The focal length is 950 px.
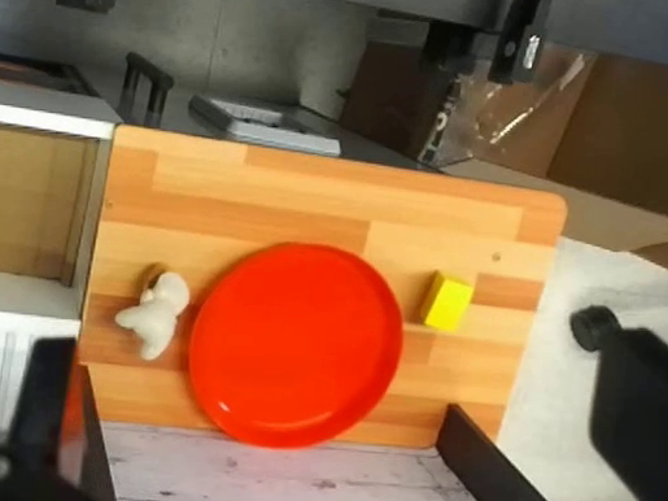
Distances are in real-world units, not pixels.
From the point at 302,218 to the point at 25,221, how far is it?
0.24m

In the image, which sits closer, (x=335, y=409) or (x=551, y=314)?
(x=335, y=409)

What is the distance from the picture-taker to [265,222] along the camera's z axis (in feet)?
2.52

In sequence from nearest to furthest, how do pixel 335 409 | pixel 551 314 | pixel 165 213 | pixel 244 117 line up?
pixel 165 213, pixel 335 409, pixel 244 117, pixel 551 314

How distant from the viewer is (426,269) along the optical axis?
0.83m

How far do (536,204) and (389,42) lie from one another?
538 millimetres

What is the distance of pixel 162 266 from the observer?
74.9cm

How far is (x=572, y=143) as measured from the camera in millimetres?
1403

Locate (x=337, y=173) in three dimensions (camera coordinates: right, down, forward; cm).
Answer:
(0.2, -6.2, 77.6)

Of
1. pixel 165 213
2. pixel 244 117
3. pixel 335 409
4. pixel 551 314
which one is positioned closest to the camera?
pixel 165 213

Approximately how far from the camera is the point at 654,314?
165.9cm

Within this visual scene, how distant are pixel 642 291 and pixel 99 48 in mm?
955

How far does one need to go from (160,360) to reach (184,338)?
2.8 cm

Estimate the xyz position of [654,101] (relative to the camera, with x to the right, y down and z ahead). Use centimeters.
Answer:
(40.2, -18.9, 130.2)

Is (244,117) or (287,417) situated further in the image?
(244,117)

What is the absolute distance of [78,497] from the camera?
101 millimetres

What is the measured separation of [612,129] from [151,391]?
81.9cm

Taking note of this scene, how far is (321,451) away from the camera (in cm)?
85.2

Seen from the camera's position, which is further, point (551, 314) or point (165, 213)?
point (551, 314)

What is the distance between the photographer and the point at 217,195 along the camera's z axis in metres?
0.75

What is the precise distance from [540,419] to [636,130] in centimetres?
57.6

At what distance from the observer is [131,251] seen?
73.8cm

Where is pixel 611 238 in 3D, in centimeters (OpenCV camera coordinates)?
(34.2, -1.5, 126.8)
